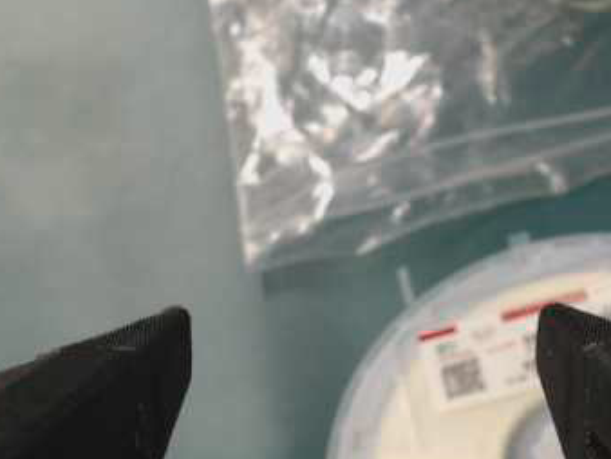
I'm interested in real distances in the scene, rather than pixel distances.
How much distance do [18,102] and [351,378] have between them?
0.239 meters

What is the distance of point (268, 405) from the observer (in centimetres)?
42.3

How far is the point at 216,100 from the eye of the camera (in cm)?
52.9

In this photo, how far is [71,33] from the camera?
58.6 centimetres

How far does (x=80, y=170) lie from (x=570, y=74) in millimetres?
216

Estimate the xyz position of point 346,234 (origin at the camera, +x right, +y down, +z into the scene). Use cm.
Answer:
(1.6, 0.2, 46.0)

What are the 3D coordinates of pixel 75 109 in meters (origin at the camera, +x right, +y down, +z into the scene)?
(-0.106, -0.055, 0.551)

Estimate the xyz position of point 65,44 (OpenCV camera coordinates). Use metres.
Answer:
(-0.116, -0.090, 0.581)

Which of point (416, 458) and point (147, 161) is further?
point (147, 161)

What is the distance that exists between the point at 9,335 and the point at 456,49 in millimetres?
218

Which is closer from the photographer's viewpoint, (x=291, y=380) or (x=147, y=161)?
(x=291, y=380)

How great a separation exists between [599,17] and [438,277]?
0.136 meters

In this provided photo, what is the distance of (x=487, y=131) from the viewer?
463 mm

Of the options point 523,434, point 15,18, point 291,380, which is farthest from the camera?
point 15,18

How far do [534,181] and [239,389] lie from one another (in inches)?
5.39

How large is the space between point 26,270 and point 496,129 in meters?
0.204

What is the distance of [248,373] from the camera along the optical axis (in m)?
0.435

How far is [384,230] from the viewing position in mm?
456

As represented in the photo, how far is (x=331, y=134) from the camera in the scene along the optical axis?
487mm

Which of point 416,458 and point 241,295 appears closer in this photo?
point 416,458

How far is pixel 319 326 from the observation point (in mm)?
438

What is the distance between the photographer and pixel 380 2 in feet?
1.719

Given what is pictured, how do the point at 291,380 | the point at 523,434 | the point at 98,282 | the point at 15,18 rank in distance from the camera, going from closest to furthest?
the point at 523,434 < the point at 291,380 < the point at 98,282 < the point at 15,18
